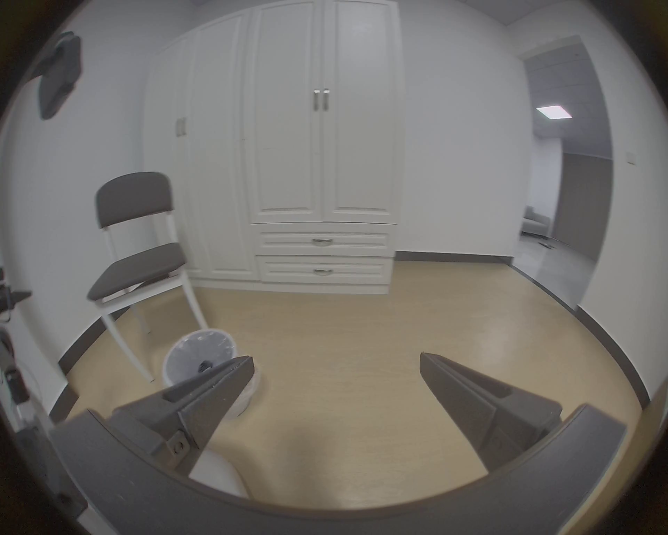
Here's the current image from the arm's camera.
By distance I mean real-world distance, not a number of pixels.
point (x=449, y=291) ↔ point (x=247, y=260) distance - 135.8 cm
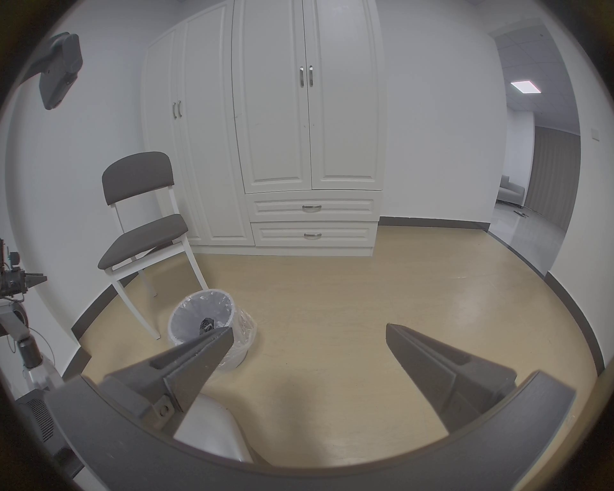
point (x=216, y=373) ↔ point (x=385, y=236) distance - 144.8 cm
